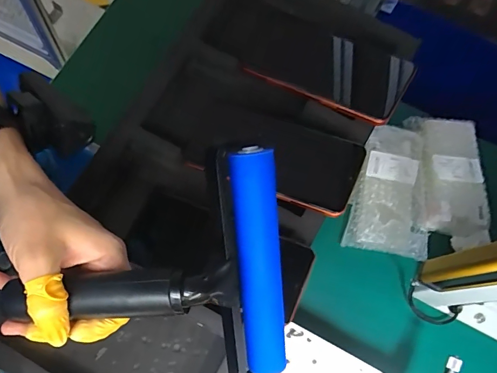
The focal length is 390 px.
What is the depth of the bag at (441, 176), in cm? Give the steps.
Edge pixels: (440, 119), (458, 251)
Physical size ≈ 19.2 cm
Apparent size = √((458 - 440)² + (251 - 119)²) = 133 px
Depth = focal length · physical size / apparent size = 390 · 19.2 / 133 = 56.3 cm
